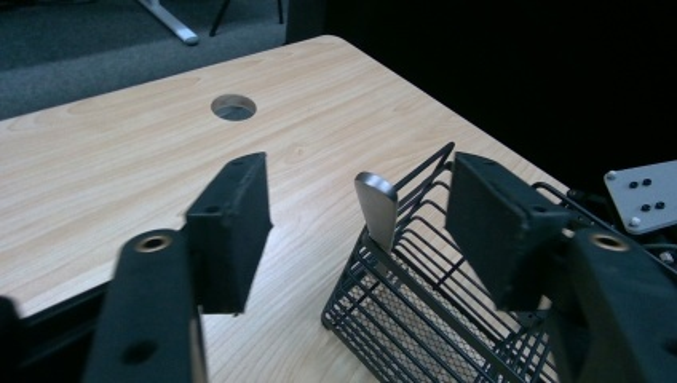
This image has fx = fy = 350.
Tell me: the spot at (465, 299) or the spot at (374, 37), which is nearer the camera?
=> the spot at (465, 299)
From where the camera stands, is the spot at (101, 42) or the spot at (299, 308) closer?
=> the spot at (299, 308)
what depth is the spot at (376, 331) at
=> ~256 mm
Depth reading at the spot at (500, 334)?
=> ~274 mm
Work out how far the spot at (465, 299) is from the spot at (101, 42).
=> ~1830 mm
